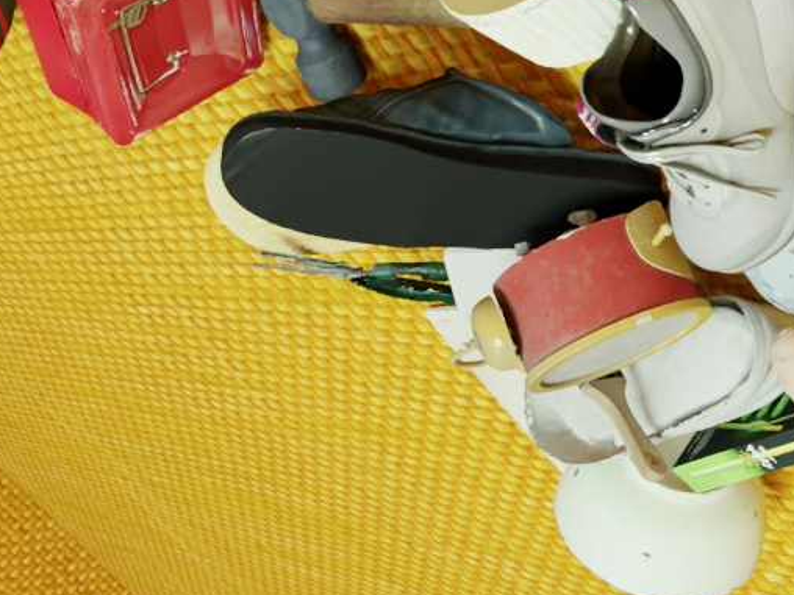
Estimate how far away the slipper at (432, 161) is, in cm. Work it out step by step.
Edge pixels: (204, 186), (661, 178)
Physical size parallel to the image plane ≈ 26.5 cm
Apparent size = √((661 - 204)² + (186 - 178)²) = 457 px
Focal length ≈ 1430 px
Distance from the camera = focal length · physical size / apparent size = 1430 · 26.5 / 457 = 82.9 cm
